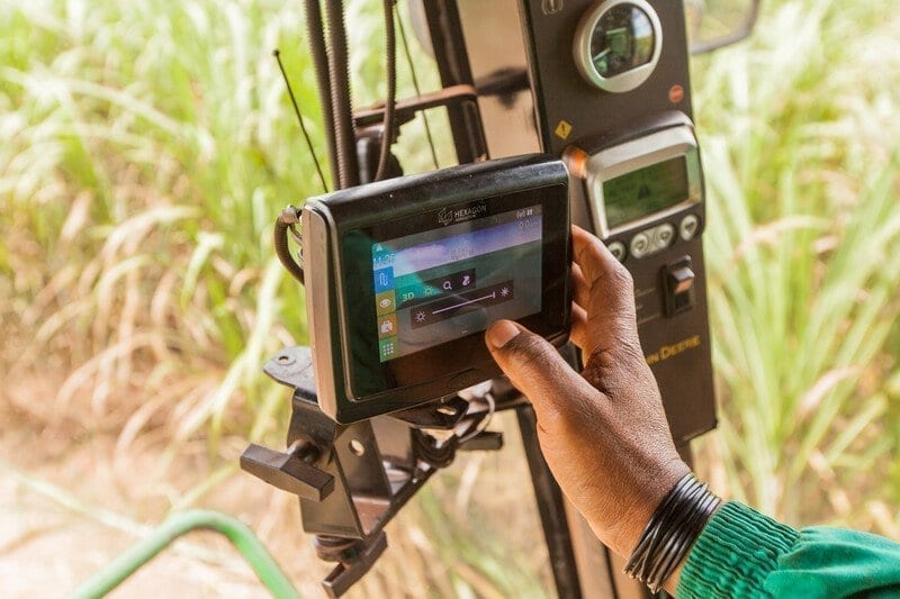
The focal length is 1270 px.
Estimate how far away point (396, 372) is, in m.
0.72
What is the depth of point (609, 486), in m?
0.73
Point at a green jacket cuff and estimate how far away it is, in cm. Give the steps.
Location: (735, 554)
Endpoints: (676, 595), (779, 523)
Size in the image = sqrt((779 - 676)^2 + (595 - 523)^2) = 126 px
Real size ≈ 7.0 cm
Depth = focal length * real size / size in the image = 1270 * 7.0 / 126 = 70.6 cm
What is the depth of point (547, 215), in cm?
74.2
